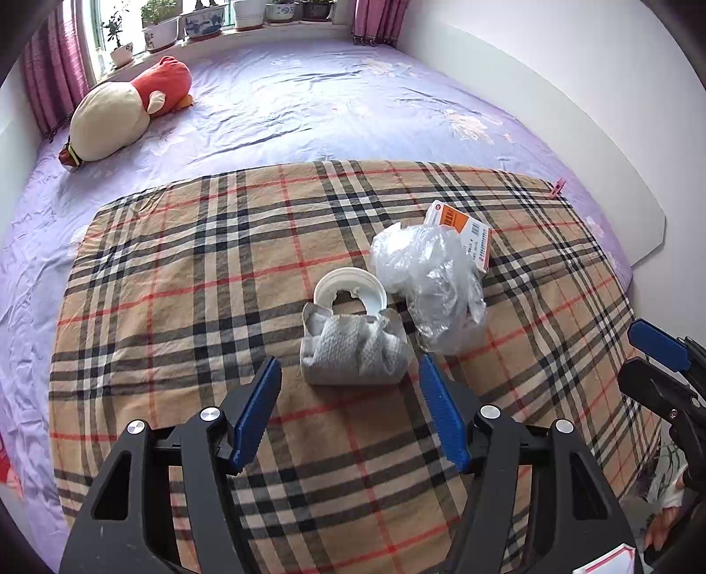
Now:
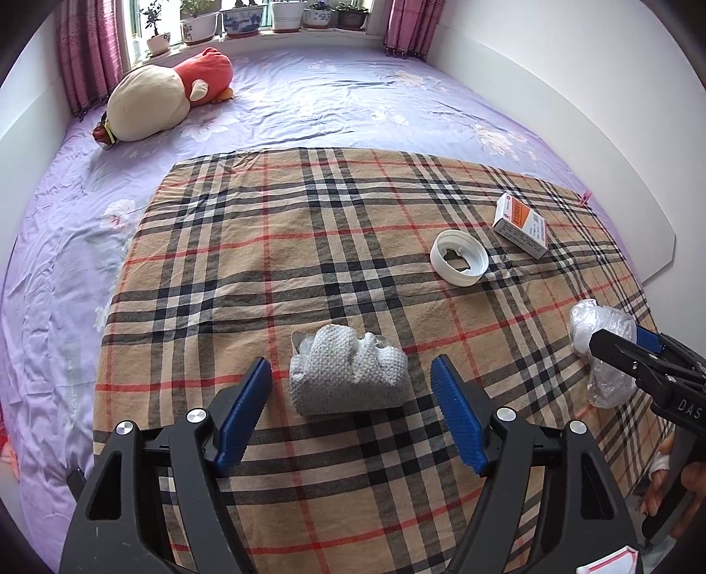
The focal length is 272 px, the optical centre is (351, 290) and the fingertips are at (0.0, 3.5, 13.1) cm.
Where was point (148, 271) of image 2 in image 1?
[72, 333]
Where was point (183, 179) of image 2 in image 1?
[101, 228]
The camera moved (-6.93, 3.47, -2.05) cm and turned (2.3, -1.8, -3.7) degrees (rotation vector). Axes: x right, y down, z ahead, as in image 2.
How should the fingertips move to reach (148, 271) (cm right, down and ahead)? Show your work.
Same point in image 1: (72, 333)
Lens distortion: too large to triangulate
Depth ≈ 13.9 cm
Right of the camera ≈ -13.1 cm
Down from the camera ≈ -1.2 cm
Offset = (right, down, depth) - fingertips = (-13.1, -1.2, 13.9) - (0.0, 3.5, 13.1) = (-13.1, -4.7, 0.8) cm
Is that point where the fingertips would close? no
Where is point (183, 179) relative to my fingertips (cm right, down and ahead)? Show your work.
Same point in image 1: (101, 228)
Lens distortion: too large to triangulate
Depth ≈ 19.2 cm
Right of the camera ≈ -14.8 cm
Down from the camera ≈ -9.8 cm
Offset = (right, down, depth) - fingertips = (-14.8, -9.8, 19.2) - (0.0, 3.5, 13.1) = (-14.8, -13.3, 6.1) cm
Is that point where the fingertips would close? no
